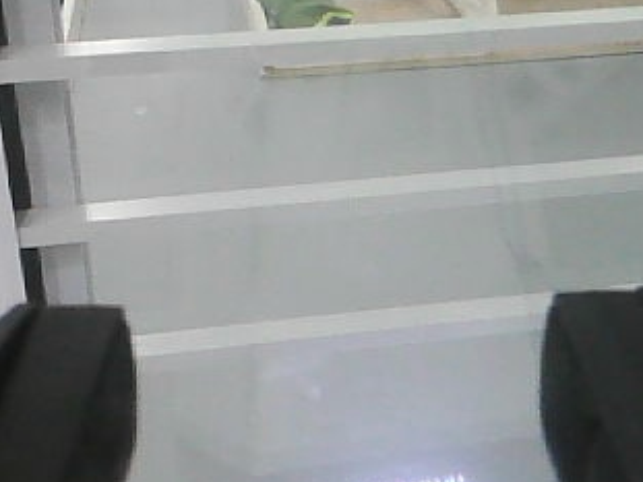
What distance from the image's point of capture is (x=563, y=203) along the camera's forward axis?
0.419 meters

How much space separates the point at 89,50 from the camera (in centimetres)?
36.3

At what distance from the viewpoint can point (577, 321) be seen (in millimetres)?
106

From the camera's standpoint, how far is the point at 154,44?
37.4cm

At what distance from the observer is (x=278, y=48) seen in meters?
0.387

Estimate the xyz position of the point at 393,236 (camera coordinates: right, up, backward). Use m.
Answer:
(0.030, 0.002, -0.417)

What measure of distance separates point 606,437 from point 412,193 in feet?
1.035

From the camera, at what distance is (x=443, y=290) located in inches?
17.17

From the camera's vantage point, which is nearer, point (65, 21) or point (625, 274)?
point (65, 21)

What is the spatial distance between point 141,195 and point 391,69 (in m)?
0.108

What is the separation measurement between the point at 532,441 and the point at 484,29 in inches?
8.29

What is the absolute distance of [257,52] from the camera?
0.379 m

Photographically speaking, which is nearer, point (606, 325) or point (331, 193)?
point (606, 325)

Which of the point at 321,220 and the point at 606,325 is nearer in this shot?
the point at 606,325

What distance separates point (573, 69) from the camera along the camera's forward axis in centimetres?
38.2

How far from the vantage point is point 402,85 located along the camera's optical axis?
1.241 feet

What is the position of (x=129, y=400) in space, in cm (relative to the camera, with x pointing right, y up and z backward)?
(-2.1, -1.7, -11.8)

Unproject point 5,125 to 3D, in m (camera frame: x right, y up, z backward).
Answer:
(-0.113, 0.041, -0.367)

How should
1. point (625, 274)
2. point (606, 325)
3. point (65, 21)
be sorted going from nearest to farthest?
point (606, 325)
point (65, 21)
point (625, 274)

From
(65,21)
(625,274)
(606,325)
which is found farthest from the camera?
(625,274)

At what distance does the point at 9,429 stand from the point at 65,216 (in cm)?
30.3

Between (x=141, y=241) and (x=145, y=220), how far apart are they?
11 millimetres

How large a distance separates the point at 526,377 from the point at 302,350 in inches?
4.07
